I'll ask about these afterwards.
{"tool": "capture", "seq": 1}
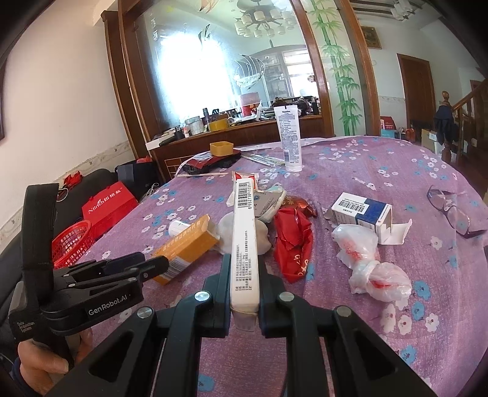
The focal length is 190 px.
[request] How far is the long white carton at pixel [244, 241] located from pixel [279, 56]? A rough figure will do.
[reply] ~115 centimetres
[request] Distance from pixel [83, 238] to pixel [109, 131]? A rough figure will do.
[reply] ~153 centimetres
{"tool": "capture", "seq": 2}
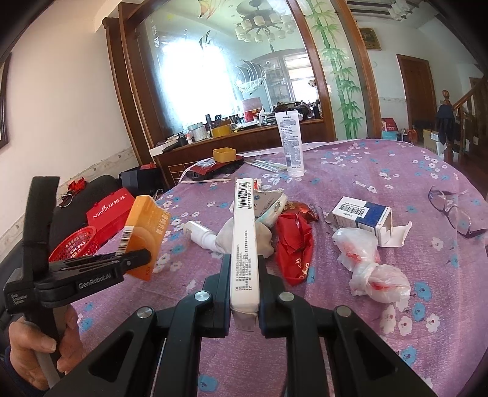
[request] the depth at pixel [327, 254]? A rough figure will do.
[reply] ~20 centimetres
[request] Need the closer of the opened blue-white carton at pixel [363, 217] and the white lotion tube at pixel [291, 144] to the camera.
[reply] The opened blue-white carton
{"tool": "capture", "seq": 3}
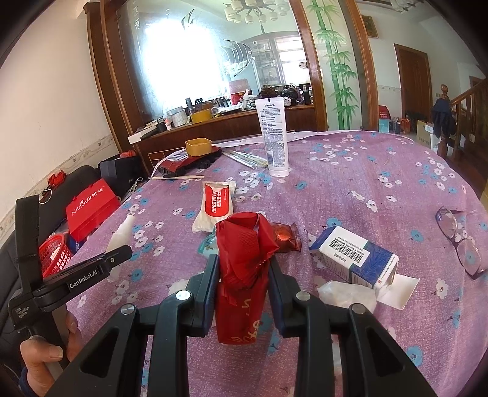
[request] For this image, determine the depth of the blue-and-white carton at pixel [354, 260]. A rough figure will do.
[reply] ~14 centimetres
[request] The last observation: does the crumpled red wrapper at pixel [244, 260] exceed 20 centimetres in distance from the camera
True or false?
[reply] False
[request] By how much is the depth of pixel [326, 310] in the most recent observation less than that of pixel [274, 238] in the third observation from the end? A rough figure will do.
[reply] 15 centimetres
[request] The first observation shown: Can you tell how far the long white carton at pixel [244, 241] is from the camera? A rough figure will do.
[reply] ~11 centimetres
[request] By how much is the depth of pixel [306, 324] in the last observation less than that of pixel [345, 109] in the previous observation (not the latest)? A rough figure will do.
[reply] 72 centimetres
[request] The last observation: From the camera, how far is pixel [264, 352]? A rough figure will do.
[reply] ~13 centimetres
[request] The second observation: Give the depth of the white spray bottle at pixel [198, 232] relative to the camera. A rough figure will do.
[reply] ~28 centimetres
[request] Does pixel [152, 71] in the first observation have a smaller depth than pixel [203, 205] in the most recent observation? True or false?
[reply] False
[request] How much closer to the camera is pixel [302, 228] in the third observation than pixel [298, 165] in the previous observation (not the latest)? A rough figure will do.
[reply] 20 centimetres
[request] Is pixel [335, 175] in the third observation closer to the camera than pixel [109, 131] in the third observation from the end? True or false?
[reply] True
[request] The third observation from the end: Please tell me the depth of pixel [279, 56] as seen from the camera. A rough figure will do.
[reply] ~78 centimetres
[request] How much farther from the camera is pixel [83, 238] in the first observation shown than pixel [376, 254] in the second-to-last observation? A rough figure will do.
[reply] 18 centimetres
